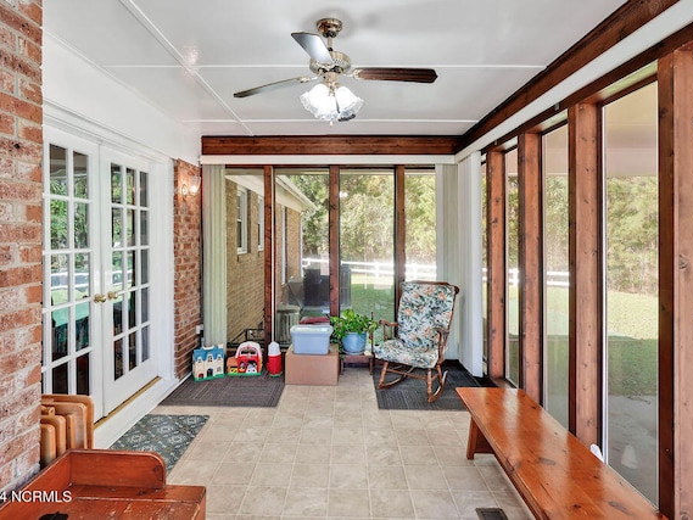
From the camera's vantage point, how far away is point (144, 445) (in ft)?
9.29

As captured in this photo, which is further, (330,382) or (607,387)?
(330,382)

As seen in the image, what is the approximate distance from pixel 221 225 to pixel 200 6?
2.74m

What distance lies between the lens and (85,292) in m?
2.89

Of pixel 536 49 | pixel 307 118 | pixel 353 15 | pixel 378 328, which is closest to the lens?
pixel 353 15

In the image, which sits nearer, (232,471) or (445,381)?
(232,471)

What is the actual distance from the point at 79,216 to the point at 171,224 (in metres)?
1.12

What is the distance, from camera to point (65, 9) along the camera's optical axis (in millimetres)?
2031

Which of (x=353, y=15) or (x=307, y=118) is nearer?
(x=353, y=15)

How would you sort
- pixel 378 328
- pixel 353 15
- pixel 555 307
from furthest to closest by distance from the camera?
pixel 378 328 > pixel 555 307 > pixel 353 15

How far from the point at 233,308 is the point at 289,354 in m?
1.06

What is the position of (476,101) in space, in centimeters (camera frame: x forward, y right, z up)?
(338, 109, 132)

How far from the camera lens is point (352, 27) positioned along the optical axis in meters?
2.17

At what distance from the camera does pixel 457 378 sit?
4.15 m

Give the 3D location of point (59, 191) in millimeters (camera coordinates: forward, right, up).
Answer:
(2614, -1837, 436)

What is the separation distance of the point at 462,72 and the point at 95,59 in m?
2.39

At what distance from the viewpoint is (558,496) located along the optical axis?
161 cm

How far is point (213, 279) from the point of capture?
177 inches

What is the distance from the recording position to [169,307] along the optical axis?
13.0 feet

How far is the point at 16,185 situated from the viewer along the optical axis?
4.30 feet

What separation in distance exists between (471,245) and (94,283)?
10.9 ft

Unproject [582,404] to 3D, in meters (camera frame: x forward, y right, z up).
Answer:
(2.41, 1.41, -0.86)

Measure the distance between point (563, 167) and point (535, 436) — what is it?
1800mm
